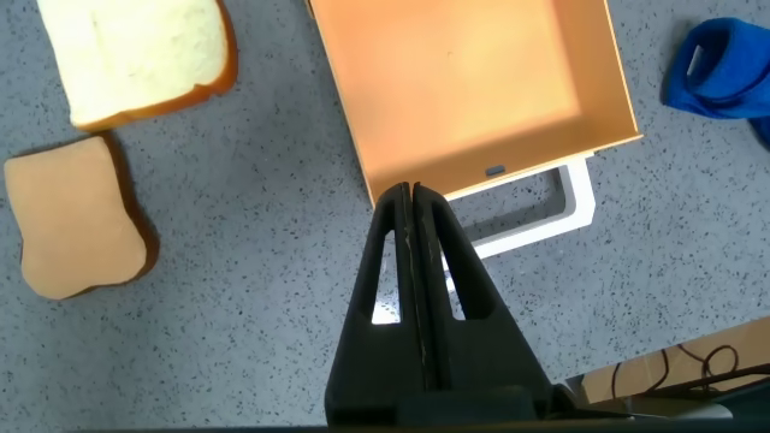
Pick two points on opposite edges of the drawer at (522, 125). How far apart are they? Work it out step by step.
Real span ~ 21.1 cm
Edges: (348, 125), (637, 125)
Span in pixels = 637 - 348 = 289 px
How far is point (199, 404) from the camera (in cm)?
33.0
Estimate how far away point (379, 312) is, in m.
0.33
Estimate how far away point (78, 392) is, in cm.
32.5
